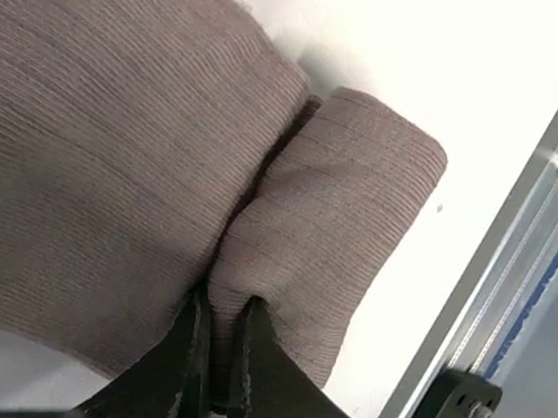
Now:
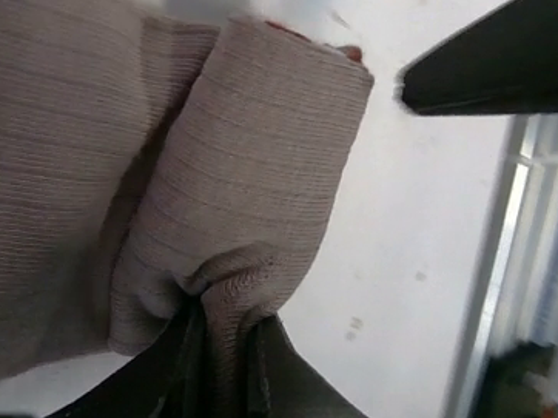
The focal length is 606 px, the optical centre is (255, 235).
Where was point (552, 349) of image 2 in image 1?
[498, 391]
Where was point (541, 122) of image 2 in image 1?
out of view
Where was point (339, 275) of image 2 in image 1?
hidden
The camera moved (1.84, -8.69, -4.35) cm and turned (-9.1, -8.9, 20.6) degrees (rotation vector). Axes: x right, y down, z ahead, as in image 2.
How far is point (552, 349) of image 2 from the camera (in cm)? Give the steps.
Same point in image 1: (498, 391)
Lens distortion: small
Without the rotation = (498, 391) rotated by (9.1, 8.9, -20.6) degrees = (634, 184)
Parallax in y = 184 − 349 = -165 px
Pixels from centre = 184 − 235 = -51 px
Depth = (focal length × move down − pixels from centre × move ahead) / parallax = (606 × (-8.69) − (-51) × (-4.35)) / (-165) = (-5266.14 − 221.85) / (-165) = -5487.99 / (-165) = 33.3 cm
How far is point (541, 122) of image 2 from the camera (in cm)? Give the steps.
Same point in image 1: out of view, so can't triangulate
Estimated depth ≈ 26.9 cm
